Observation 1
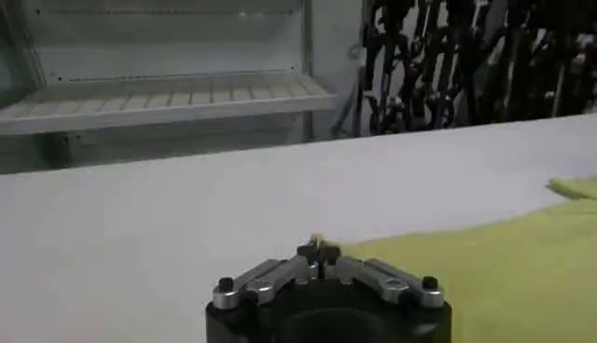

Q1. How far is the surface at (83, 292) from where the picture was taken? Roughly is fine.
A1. 23cm

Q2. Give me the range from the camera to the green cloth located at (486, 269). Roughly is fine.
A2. 24cm

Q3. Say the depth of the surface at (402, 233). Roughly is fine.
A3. 28cm

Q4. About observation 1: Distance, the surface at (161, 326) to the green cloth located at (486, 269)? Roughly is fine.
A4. 25cm

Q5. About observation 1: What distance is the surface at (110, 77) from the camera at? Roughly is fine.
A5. 104cm

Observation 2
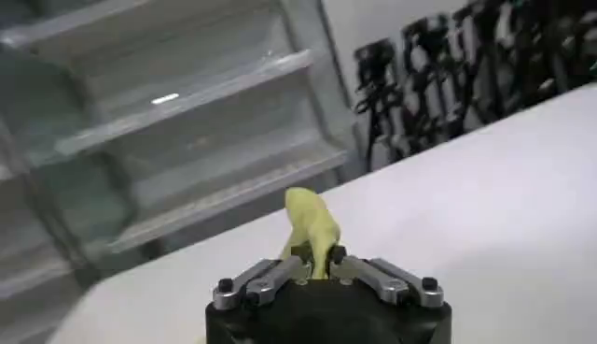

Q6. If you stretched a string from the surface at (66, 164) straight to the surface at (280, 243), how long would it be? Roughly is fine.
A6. 95cm

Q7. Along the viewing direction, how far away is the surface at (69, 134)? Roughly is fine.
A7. 113cm

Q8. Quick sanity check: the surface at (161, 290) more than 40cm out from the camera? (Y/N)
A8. Y

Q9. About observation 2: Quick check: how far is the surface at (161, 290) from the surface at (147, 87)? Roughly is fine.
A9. 106cm

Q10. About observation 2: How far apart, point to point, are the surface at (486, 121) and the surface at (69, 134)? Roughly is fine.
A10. 172cm

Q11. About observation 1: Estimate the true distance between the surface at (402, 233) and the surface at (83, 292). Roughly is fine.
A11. 26cm

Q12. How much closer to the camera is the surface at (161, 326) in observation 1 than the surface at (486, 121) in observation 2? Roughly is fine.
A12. 118cm

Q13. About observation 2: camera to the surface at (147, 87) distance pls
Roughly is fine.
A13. 130cm

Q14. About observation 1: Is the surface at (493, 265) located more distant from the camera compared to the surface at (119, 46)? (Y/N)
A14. N

